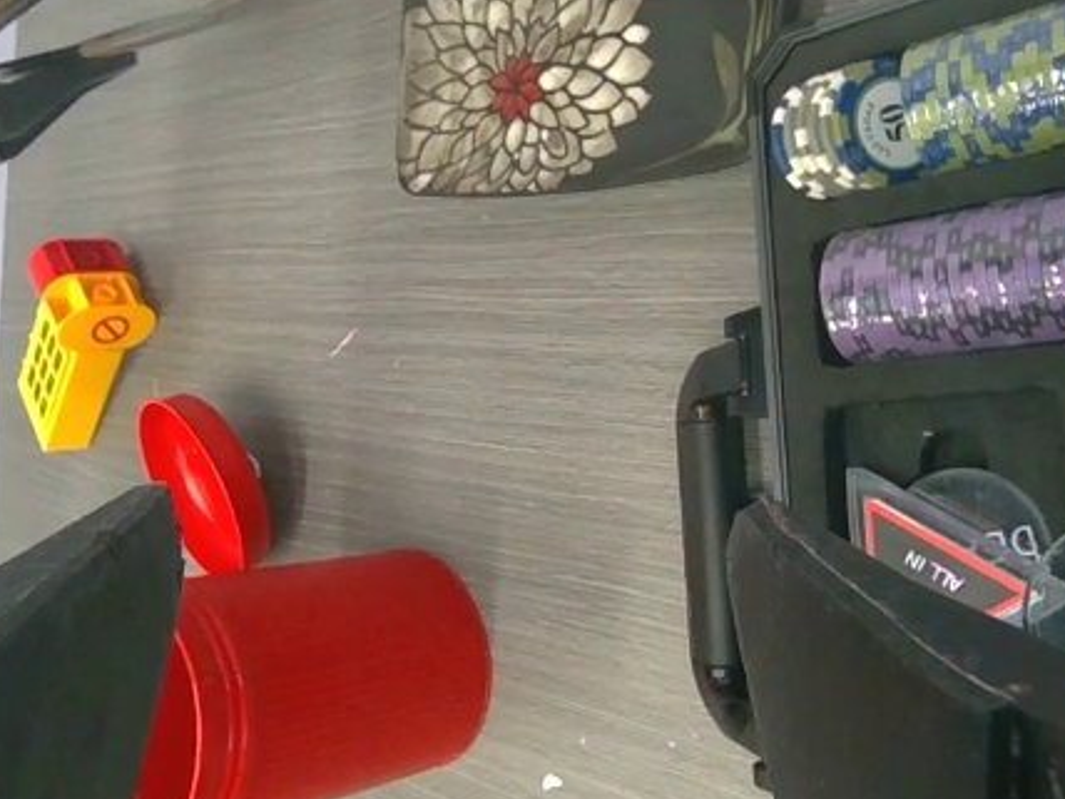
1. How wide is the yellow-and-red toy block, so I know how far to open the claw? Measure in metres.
It measures about 0.065 m.
